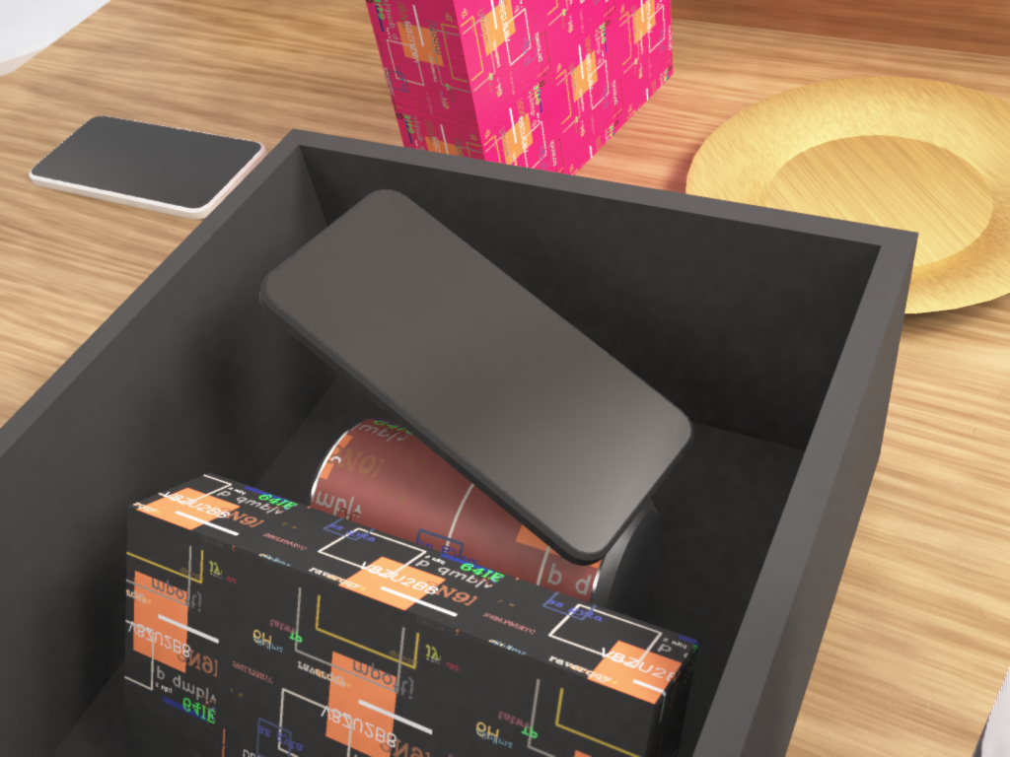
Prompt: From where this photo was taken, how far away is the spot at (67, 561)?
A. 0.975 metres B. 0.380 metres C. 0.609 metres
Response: B. 0.380 metres

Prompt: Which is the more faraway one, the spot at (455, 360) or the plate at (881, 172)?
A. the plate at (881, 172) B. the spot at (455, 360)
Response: A. the plate at (881, 172)

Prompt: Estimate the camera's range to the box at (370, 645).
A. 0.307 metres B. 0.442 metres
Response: A. 0.307 metres

